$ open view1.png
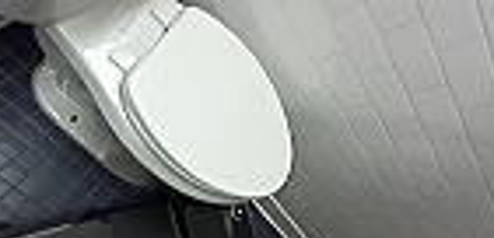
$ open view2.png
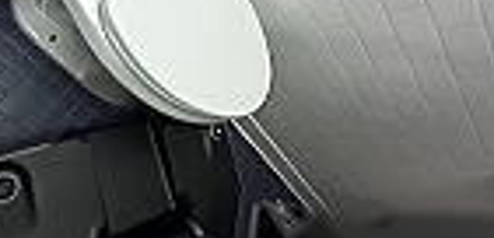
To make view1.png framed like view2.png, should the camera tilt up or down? down
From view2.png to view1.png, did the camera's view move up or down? up
